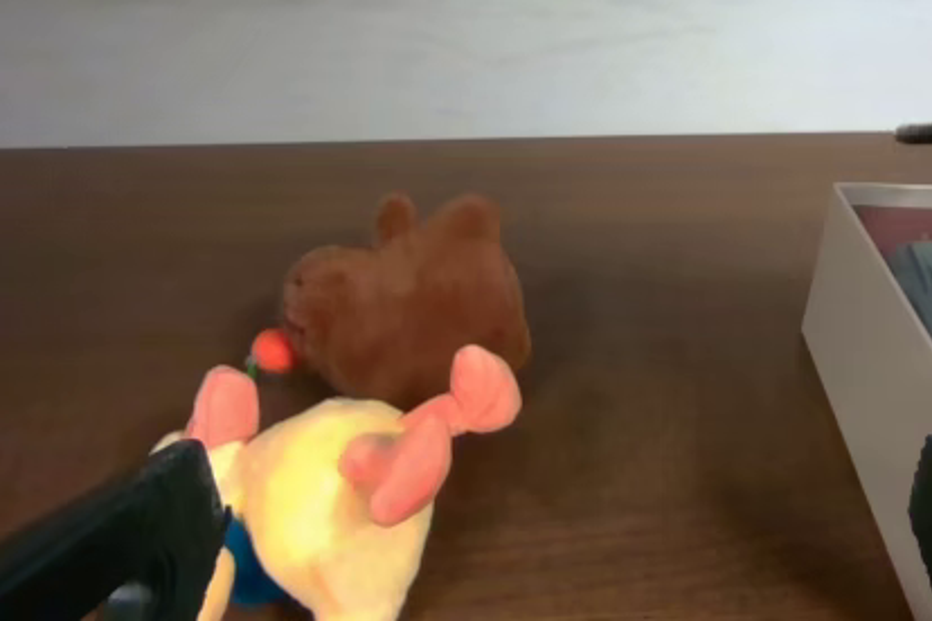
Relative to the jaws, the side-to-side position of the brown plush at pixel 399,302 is 3 inches left.
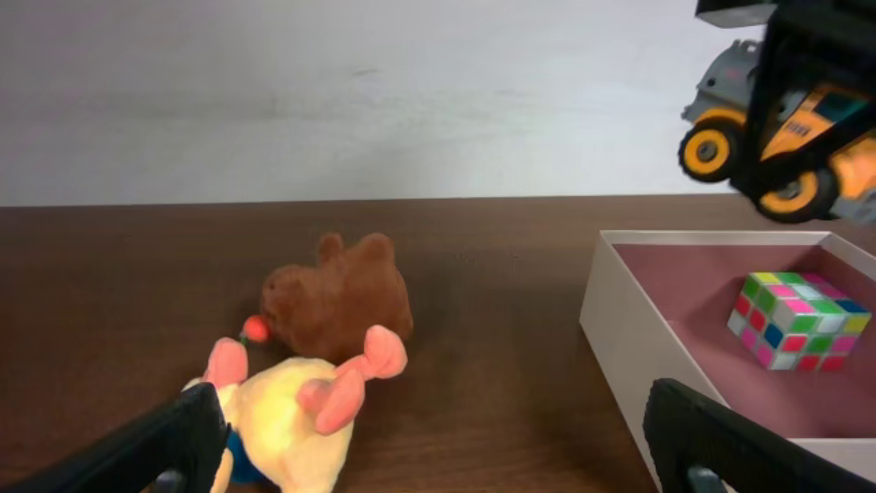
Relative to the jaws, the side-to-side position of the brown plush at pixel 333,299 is 3 inches left.
